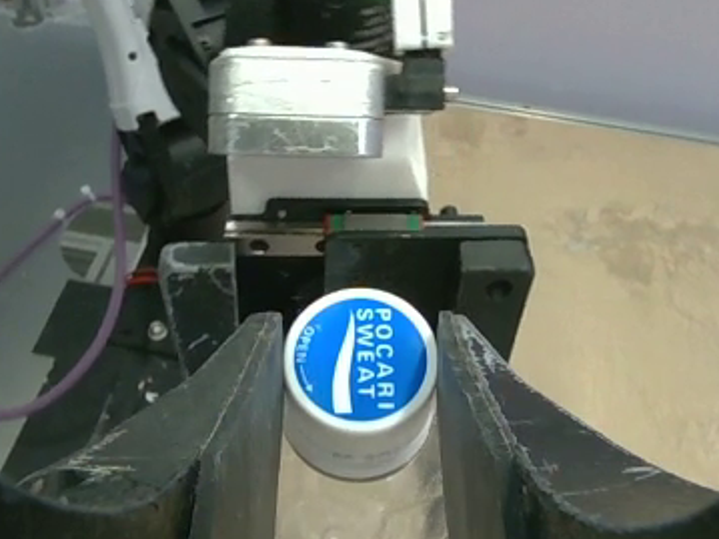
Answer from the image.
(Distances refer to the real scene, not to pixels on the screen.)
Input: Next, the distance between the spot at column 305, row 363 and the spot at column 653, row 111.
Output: 744 millimetres
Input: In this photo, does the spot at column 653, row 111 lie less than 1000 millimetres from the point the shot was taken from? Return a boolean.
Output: true
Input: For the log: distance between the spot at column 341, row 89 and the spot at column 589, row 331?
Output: 463 millimetres
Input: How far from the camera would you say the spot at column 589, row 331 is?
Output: 599 millimetres
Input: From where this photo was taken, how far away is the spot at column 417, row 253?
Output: 233 millimetres
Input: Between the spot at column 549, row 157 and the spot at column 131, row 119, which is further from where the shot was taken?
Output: the spot at column 549, row 157
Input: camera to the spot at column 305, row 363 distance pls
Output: 138 millimetres
